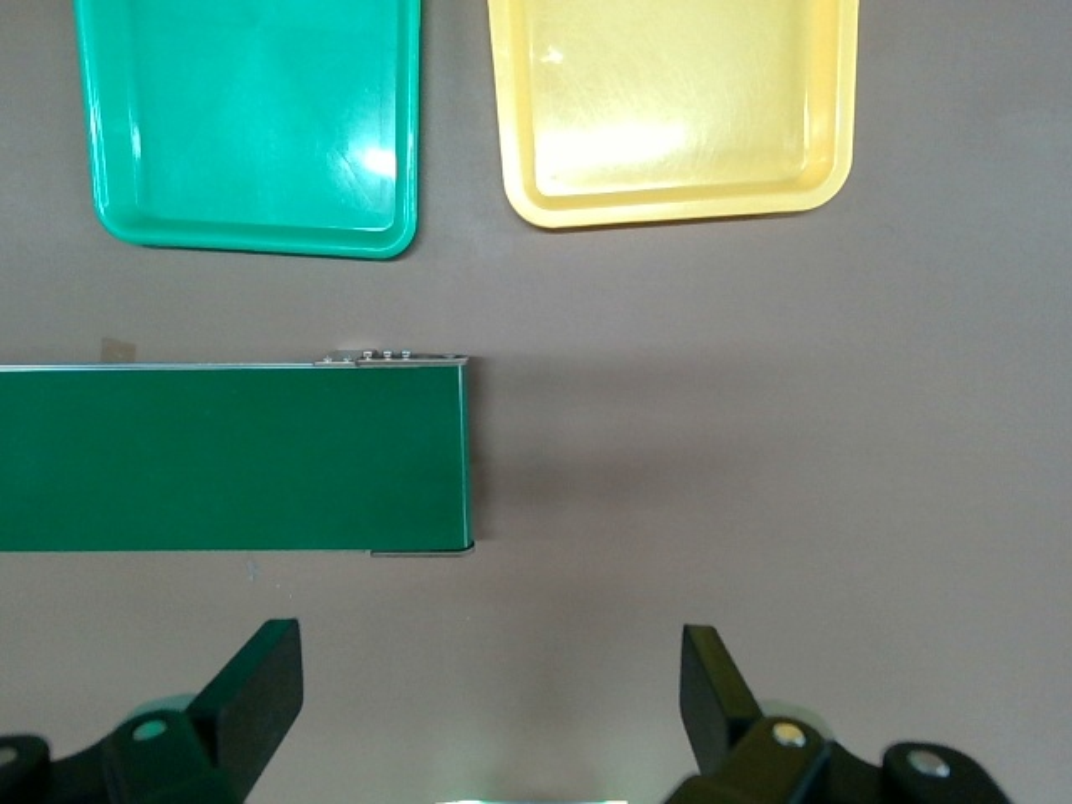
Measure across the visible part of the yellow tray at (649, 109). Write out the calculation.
Actual span ≈ 26.5 cm
Edges: (498, 113), (853, 113)
Span in the image = 853 - 498 = 355 px
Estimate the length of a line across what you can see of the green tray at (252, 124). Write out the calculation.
Actual span ≈ 25.1 cm
Edges: (87, 129), (416, 129)
Span in the image = 416 - 87 = 329 px
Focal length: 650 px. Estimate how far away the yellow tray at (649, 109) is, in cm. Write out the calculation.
Depth = focal length * actual span / span in the image = 650 * 26.5 / 355 = 48.5 cm
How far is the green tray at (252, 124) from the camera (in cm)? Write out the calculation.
Depth = focal length * actual span / span in the image = 650 * 25.1 / 329 = 49.6 cm
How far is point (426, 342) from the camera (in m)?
0.548
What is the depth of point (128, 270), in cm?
53.7
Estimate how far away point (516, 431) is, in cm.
56.4
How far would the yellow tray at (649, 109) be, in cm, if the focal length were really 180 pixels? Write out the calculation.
Depth = focal length * actual span / span in the image = 180 * 26.5 / 355 = 13.4 cm
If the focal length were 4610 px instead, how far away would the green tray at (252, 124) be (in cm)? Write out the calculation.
Depth = focal length * actual span / span in the image = 4610 * 25.1 / 329 = 351.7 cm
